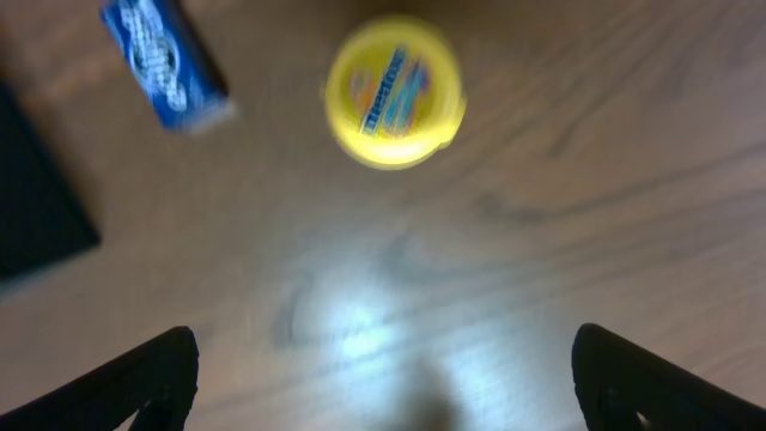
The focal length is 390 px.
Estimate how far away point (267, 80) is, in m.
0.246
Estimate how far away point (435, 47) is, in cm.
15.1
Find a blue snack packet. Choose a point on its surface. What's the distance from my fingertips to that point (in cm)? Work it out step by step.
Where the fingertips would meet: at (378, 356), depth ≈ 9.5 cm
Blue snack packet: at (180, 82), depth ≈ 23.0 cm
Forward = object depth − fingertip depth = 23.0 − 9.5 = 13.5 cm
Right of the fingertips ≈ -11.9 cm
Down from the fingertips ≈ -11.3 cm
Distance = √(forward² + right² + down²) = √(13.5² + (-11.9)² + (-11.3)²) = 21.2 cm
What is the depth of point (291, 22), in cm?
23.8
